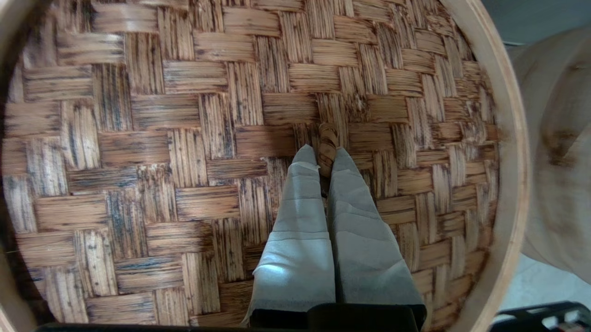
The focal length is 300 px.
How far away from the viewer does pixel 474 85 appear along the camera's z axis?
0.552ft

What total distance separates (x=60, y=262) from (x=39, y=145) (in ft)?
0.15

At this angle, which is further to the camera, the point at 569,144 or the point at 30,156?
the point at 569,144

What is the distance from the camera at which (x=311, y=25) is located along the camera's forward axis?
0.14 meters

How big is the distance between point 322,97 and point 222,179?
5.9cm

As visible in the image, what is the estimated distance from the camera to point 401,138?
0.15 metres

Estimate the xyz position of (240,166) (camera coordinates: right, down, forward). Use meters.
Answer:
(-0.024, -0.001, 0.130)

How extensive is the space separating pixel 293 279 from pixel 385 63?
119 mm

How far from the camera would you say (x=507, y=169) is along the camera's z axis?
0.17m

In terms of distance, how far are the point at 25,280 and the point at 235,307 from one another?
0.260ft

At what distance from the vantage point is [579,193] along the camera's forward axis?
23.2 centimetres

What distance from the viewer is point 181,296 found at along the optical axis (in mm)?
126

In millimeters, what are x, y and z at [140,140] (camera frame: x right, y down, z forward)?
(-62, -11, 119)

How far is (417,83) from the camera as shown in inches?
6.16

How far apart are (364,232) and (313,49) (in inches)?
3.53

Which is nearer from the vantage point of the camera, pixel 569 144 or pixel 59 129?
pixel 59 129

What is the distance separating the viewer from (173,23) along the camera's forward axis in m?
0.12

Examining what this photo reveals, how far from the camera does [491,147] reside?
173 mm

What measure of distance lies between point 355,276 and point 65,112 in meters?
0.12

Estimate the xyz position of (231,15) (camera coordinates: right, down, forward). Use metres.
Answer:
(-0.028, -0.066, 0.129)
